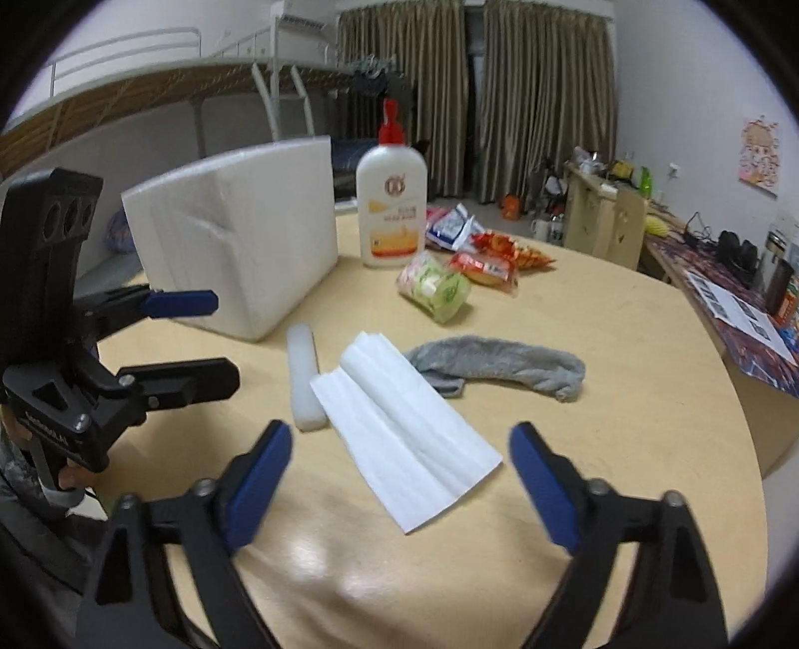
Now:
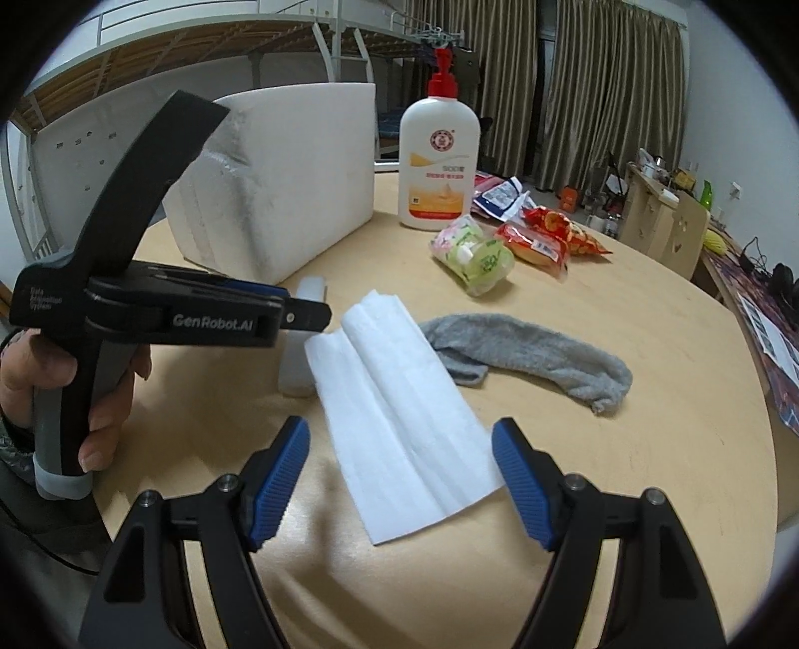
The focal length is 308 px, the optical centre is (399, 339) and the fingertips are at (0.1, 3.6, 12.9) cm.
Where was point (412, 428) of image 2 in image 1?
[417, 436]
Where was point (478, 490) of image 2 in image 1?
[479, 472]
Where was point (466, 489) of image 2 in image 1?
[469, 473]
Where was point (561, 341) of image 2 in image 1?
[520, 348]
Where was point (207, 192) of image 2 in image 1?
[196, 258]
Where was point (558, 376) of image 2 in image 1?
[522, 376]
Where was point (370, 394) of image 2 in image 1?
[376, 416]
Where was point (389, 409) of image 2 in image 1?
[395, 425]
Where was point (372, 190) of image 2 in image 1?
[335, 237]
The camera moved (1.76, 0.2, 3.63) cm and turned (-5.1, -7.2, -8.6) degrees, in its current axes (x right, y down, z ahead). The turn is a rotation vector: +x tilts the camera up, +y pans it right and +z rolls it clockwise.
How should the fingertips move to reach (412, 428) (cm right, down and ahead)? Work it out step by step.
Match in image 1: (417, 436)
Lens distortion: small
With the camera's turn undone = (417, 436) rotated by (5.1, 7.2, 8.6) degrees = (443, 412)
Parallax in x = 443 − 412 = 31 px
Pixels from centre = 443 − 399 = 44 px
Depth = (focal length × move right − pixels from centre × move ahead) / parallax = (308 × 1.76 − 44 × 3.63) / 31 = (542.08 − 159.72) / 31 = 382.36 / 31 = 12.3 cm
Right of the camera = (x − centre x) × depth / focal length = (412 − 399) × 12.3 / 308 = 0.5 cm
Down from the camera = (y − centre y) × depth / focal length = (428 − 339) × 12.3 / 308 = 3.6 cm
Offset = (right, down, depth) − fingertips = (0.5, 3.6, 12.3) − (0.1, 3.6, 12.9) = (0.4, 0.0, -0.6) cm
Between the fingers? yes
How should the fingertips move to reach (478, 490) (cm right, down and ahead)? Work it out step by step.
Match in image 1: (479, 472)
Lens distortion: significant, but it mostly cancels in the depth
With the camera's turn undone = (479, 472) rotated by (5.1, 7.2, 8.6) degrees = (499, 458)
Parallax in y = 458 − 490 = -32 px
Pixels from centre = 458 − 339 = 119 px
Depth = (focal length × move down − pixels from centre × move ahead) / parallax = (308 × 0.2 − 119 × 3.63) / (-32) = (61.6 − 431.97) / (-32) = -370.37 / (-32) = 11.6 cm
Right of the camera ≈ 3.4 cm
Down from the camera ≈ 6.4 cm
Offset = (right, down, depth) − fingertips = (3.4, 6.4, 11.6) − (0.1, 3.6, 12.9) = (3.3, 2.8, -1.3) cm
Between the fingers? no
